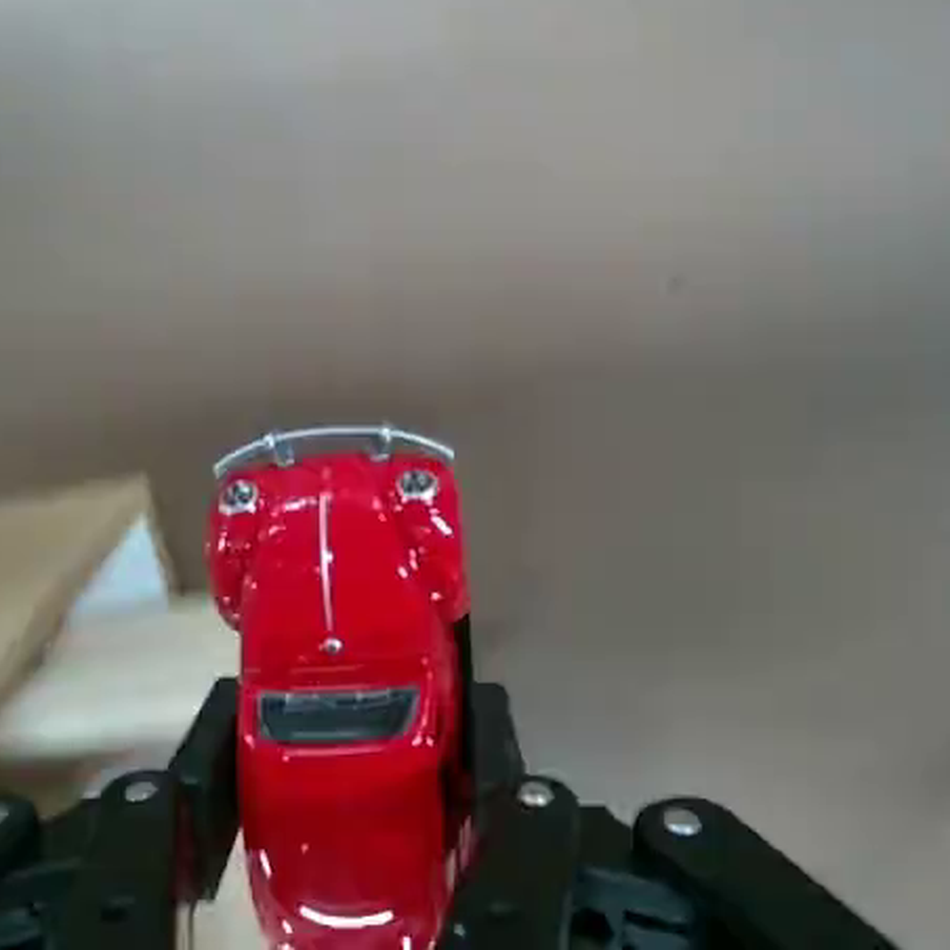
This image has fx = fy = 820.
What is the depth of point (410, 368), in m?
0.38
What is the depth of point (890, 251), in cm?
36.0
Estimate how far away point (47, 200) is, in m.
0.35
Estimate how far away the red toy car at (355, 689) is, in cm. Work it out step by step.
Physical size ≈ 3.5 cm
Opposite edges: (241, 701), (464, 679)
Size in pixels = √((464 − 241)² + (701 − 679)²) = 224 px
Depth = focal length × physical size / size in pixels = 820 × 3.5 / 224 = 12.8 cm
